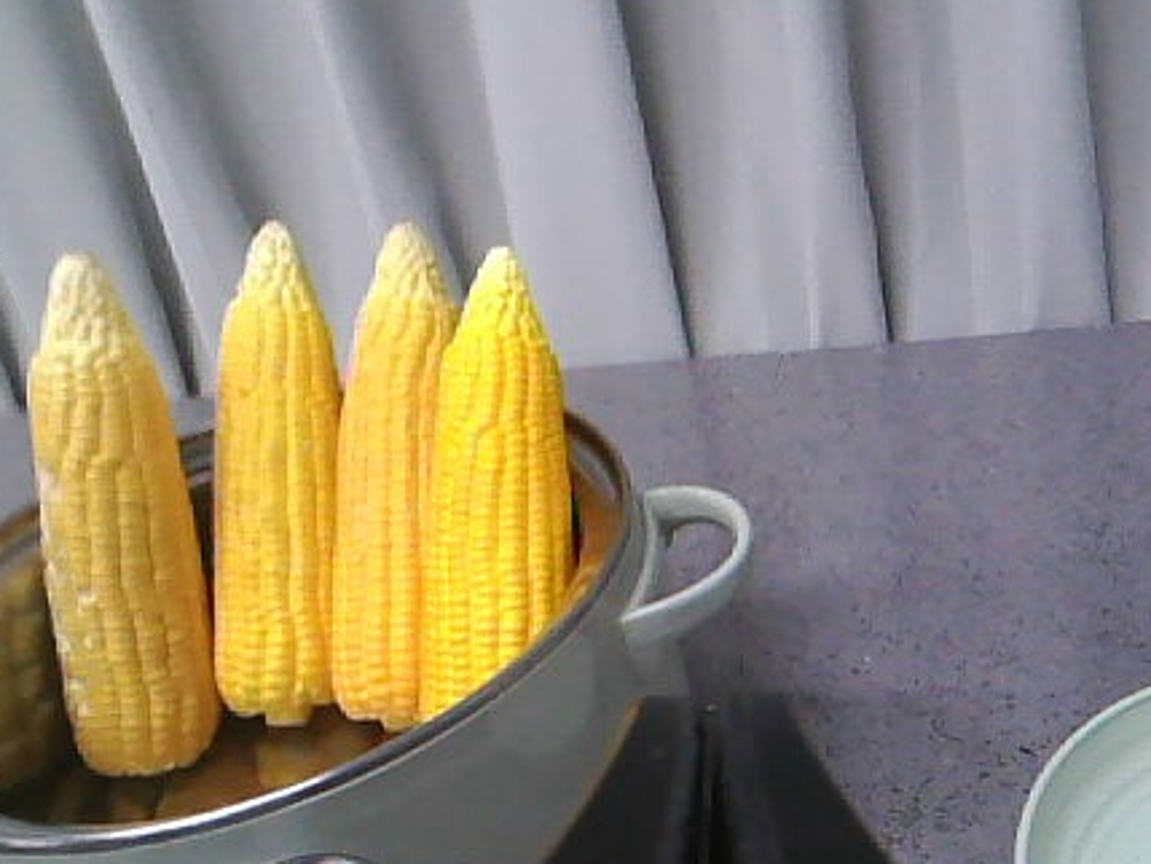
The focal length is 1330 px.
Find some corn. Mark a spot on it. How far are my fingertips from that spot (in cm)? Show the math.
Where the fingertips would meet: at (712, 797), depth ~ 12.0 cm
Corn: at (124, 570), depth ~ 43.8 cm
Ahead = object depth - fingertip depth = 43.8 - 12.0 = 31.8 cm
Right of the fingertips ~ -19.2 cm
Down from the fingertips ~ 0.4 cm
Total distance = sqrt(ahead**2 + right**2 + down**2) = sqrt(31.8**2 + (-19.2)**2 + 0.4**2) = 37.1 cm
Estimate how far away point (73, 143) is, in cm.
82.2
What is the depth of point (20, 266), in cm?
86.1
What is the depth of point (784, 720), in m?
0.111
